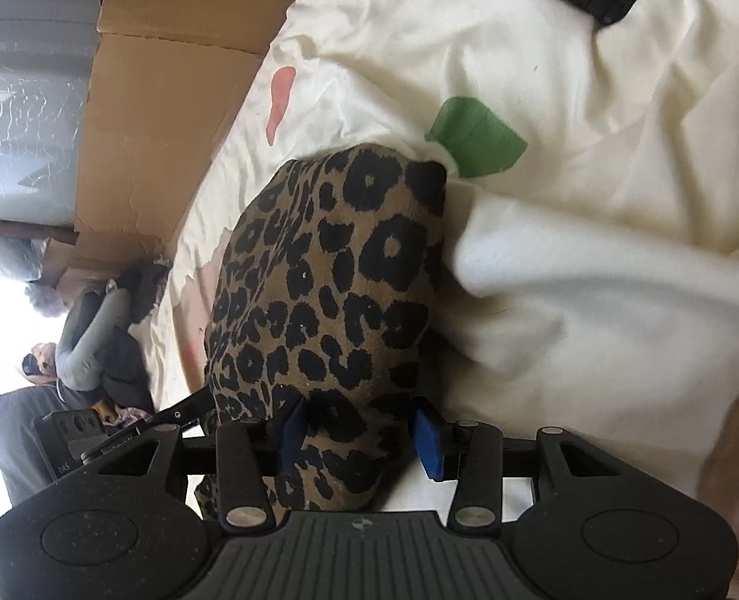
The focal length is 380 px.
Which lies at the greater depth: the spot at (271,47) or the spot at (488,493)?
A) the spot at (271,47)
B) the spot at (488,493)
A)
How far does the spot at (461,398) lie from the point of view of this shot?
A) 14 cm
B) 21 cm
C) 32 cm
A)
Which of the spot at (600,60) and the spot at (431,96) is at the greater distance from the camera?
A) the spot at (600,60)
B) the spot at (431,96)
B)
The spot at (553,245) vs the spot at (449,23), which is nearer the lens?
A) the spot at (449,23)
B) the spot at (553,245)
B)
Next, the distance between the spot at (600,60) and the spot at (431,96).
A) 14 cm
B) 9 cm
C) 6 cm
B)
Estimate the real-world distance between the spot at (461,398) and the spot at (271,47).
A) 41 cm
B) 61 cm
C) 28 cm
D) 91 cm
A)
How far are the spot at (488,493) and the spot at (449,23) from each other?
A) 102 cm
B) 35 cm
C) 21 cm
D) 60 cm
C)
